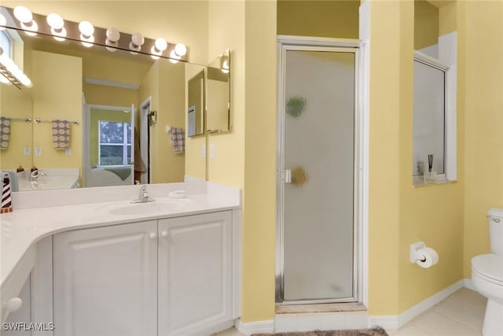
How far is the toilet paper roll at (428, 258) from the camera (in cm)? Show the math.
Opposite edges: (415, 260), (438, 260)
Actual span ≈ 15.9 cm
Apparent span = 438 - 415 = 23 px
Focal length ≈ 270 px
Depth = focal length · actual span / apparent span = 270 · 15.9 / 23 = 186.7 cm
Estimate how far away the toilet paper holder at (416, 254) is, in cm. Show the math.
Opposite edges: (417, 241), (417, 261)
Actual span ≈ 13.9 cm
Apparent span = 261 - 241 = 20 px
Depth = focal length · actual span / apparent span = 270 · 13.9 / 20 = 187.7 cm
